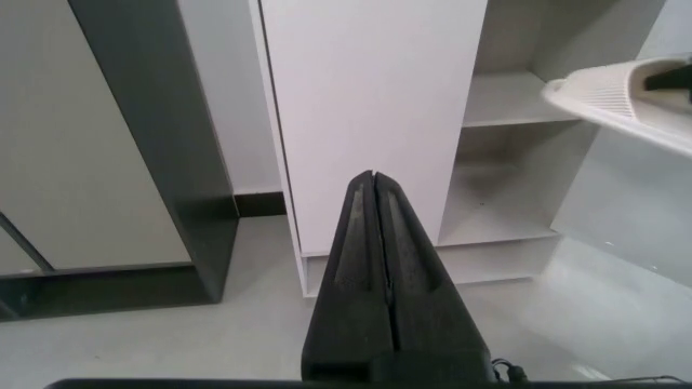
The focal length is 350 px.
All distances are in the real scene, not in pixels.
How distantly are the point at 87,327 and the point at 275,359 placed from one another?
0.37 m

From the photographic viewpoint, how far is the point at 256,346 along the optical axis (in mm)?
625

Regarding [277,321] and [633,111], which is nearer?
[633,111]

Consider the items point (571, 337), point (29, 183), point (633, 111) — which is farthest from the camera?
point (571, 337)

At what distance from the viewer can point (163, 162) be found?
19.87 inches

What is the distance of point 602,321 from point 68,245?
0.93m

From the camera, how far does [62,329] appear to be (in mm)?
652

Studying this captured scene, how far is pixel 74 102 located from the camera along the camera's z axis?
411mm

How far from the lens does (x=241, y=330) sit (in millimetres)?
647

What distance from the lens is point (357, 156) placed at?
1.599 ft

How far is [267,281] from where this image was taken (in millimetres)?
724

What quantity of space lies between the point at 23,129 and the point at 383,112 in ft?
1.45

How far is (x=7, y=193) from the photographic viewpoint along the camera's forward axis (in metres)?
0.48

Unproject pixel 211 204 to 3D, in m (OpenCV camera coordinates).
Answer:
(-0.261, 0.010, 0.687)

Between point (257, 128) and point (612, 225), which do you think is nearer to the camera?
point (612, 225)

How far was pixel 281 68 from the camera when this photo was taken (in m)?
0.41

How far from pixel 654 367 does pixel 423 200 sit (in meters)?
0.49

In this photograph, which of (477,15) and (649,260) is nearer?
(477,15)

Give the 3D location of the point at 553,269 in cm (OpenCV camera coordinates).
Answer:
(43.1, 14.6, 72.8)

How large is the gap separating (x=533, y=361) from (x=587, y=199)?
0.29 m

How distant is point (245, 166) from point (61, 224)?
35.3cm

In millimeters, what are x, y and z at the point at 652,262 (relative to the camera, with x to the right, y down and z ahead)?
(481, 98, 546)

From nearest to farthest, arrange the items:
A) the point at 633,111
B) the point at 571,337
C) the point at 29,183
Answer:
1. the point at 633,111
2. the point at 29,183
3. the point at 571,337
